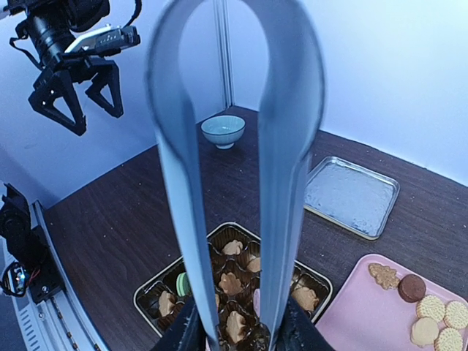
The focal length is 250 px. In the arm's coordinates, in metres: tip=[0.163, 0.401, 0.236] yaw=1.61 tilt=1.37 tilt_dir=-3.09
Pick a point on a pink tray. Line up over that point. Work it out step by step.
Pink tray: at (368, 317)
Where the gripper would land: below the picture
Gap right in the picture ≈ 0.153 m
Gap up in the picture ≈ 0.059 m
Picture right, in the arm's axes = (cos(yaw), sin(yaw)) = (cos(1.61), sin(1.61)) = (-0.039, 0.999)
Picture up, in the arm's axes = (-sin(yaw), cos(yaw)) = (-0.999, -0.039)
Move = gap right · picture right + gap up · picture up = 0.153 · (-0.039, 0.999) + 0.059 · (-0.999, -0.039) = (-0.065, 0.151) m
New position = tip + move = (0.163, 0.401) + (-0.065, 0.151) = (0.098, 0.552) m
Distance to move = √((-0.065)² + 0.151²) = 0.164 m
Lined up to begin with (within 0.02 m)? 0.164 ≥ 0.02, so no
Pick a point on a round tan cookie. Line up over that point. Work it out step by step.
Round tan cookie: at (431, 307)
Where the gripper would land: below the picture
Gap right in the picture ≈ 0.252 m
Gap up in the picture ≈ 0.043 m
Picture right, in the arm's axes = (cos(yaw), sin(yaw)) = (cos(1.61), sin(1.61)) = (-0.039, 0.999)
Picture up, in the arm's axes = (-sin(yaw), cos(yaw)) = (-0.999, -0.039)
Move = gap right · picture right + gap up · picture up = 0.252 · (-0.039, 0.999) + 0.043 · (-0.999, -0.039) = (-0.053, 0.250) m
New position = tip + move = (0.163, 0.401) + (-0.053, 0.250) = (0.110, 0.651) m
Distance to move = √((-0.053)² + 0.250²) = 0.256 m
Lined up to begin with (within 0.02 m)? 0.256 ≥ 0.02, so no
